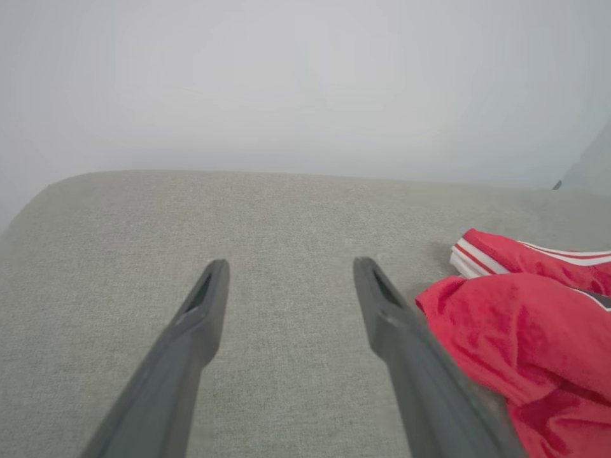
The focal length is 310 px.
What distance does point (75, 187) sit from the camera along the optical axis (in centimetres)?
36.7

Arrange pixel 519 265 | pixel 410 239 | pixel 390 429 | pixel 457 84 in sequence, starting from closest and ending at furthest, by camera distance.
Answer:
pixel 390 429 < pixel 519 265 < pixel 410 239 < pixel 457 84

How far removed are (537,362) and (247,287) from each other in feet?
0.766

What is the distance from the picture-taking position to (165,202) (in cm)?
35.8

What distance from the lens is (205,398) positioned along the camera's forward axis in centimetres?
22.0

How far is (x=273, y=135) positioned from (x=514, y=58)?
43.0 cm

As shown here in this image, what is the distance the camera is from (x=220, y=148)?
0.527m

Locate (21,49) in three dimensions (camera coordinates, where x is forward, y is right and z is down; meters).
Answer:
(0.367, -0.372, -0.235)

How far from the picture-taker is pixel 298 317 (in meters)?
0.269

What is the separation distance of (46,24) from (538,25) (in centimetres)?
71.5

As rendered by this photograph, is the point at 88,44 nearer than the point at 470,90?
Yes

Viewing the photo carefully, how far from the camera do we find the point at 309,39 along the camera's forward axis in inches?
17.06

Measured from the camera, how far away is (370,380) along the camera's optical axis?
0.790 ft

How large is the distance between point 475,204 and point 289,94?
0.314 meters

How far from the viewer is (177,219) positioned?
0.339m

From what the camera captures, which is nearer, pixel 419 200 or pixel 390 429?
pixel 390 429

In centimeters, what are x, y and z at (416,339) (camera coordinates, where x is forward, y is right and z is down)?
(7.2, 2.5, 2.5)

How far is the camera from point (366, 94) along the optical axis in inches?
20.08

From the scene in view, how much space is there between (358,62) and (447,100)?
0.188 m

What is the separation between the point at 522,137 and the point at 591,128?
6.80 inches

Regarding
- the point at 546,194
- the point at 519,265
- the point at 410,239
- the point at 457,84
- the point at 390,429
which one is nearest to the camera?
the point at 390,429

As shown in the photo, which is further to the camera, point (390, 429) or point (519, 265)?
point (519, 265)

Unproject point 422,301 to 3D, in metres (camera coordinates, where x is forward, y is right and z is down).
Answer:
(0.268, 0.098, 0.061)
